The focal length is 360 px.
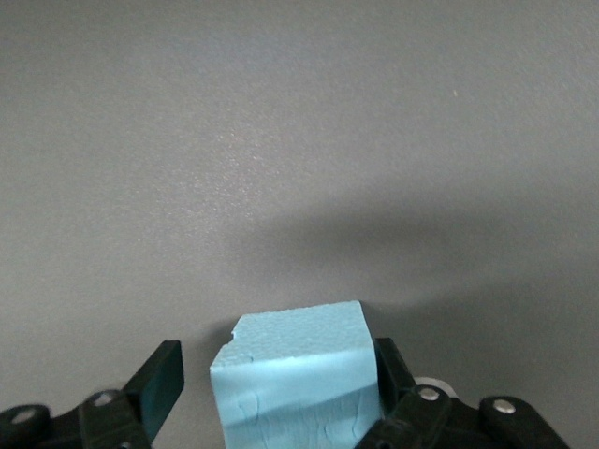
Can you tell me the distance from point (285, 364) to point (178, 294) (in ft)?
0.265

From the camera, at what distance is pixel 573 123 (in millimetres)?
159

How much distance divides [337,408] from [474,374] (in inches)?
3.42

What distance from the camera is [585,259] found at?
16.3 cm

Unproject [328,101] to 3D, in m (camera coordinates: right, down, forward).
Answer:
(0.012, -0.058, 0.165)

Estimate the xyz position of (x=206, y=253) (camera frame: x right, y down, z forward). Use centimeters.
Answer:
(-4.6, 1.2, 17.5)

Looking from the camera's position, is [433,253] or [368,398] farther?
[433,253]

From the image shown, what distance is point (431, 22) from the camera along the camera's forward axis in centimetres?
15.9

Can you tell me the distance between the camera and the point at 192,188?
0.173 meters

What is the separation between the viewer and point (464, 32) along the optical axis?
159 mm

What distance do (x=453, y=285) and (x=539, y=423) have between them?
0.258 feet

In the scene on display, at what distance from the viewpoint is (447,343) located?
0.560ft

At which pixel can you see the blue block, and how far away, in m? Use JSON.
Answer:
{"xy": [298, 379], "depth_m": 0.120}

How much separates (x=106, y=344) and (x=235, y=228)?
90 mm

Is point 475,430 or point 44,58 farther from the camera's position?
point 44,58

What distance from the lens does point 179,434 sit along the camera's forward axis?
184 mm

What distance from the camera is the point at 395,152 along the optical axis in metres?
0.165

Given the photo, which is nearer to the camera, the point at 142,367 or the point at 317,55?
the point at 142,367
